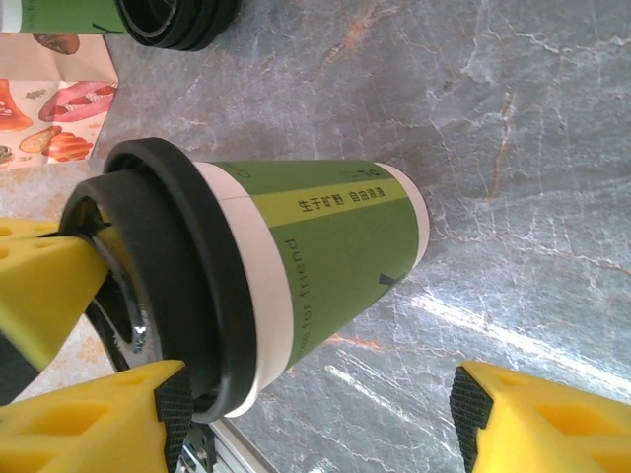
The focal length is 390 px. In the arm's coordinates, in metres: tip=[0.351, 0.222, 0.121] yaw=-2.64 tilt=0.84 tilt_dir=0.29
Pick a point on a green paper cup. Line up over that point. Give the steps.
Green paper cup: at (82, 17)
Going straight down, the gripper lands at: (503, 268)
Gap right in the image ~ -0.315 m
Gap up in the image ~ 0.136 m
Image right, in the arm's axes = (cos(yaw), sin(yaw)) = (cos(-2.64), sin(-2.64)) = (-0.877, -0.481)
Image up, in the arm's axes = (-sin(yaw), cos(yaw)) = (0.481, -0.877)
Move = gap right * image right + gap up * image up = -0.315 * (-0.877, -0.481) + 0.136 * (0.481, -0.877) = (0.342, 0.032) m
Target = tip + move = (0.351, 0.222) + (0.342, 0.032) = (0.693, 0.254) m
Length of the move = sqrt(0.342**2 + 0.032**2) = 0.343 m
Lined up before the move (within 0.02 m)? 0.343 >= 0.02, so no
